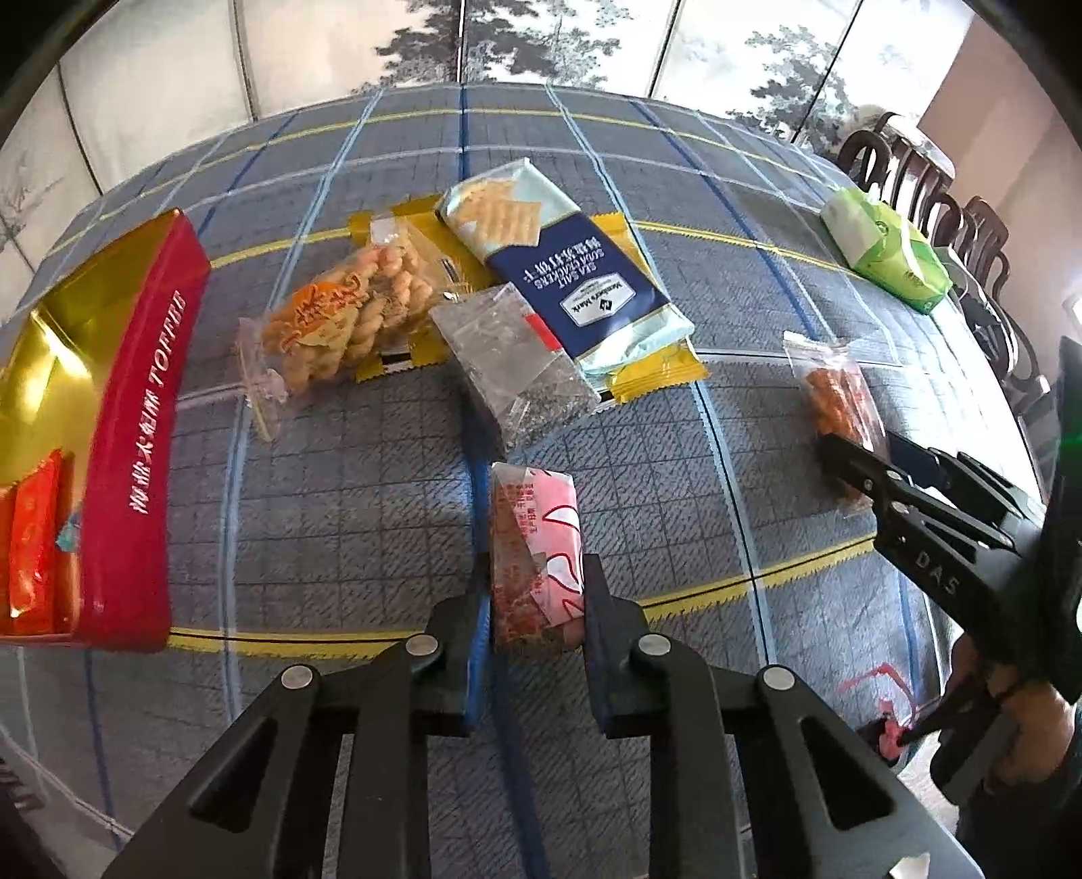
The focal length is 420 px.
What is the length of the red packet located at x=535, y=508 at its widest or tallest, whichever is longer? Use millimetres. Reply in plain English.
Answer:
Measured along its longest side, the red packet located at x=535, y=508 is about 46 millimeters.
Quick check: how far is the red packet located at x=535, y=508 from the plaid counter cloth located at x=317, y=544? Use millimetres. Reply in plain English.
Answer:
The distance of the red packet located at x=535, y=508 from the plaid counter cloth located at x=317, y=544 is about 84 millimeters.
In this image, is the red packet located at x=535, y=508 narrower than 10 millimeters?
Answer:
No.
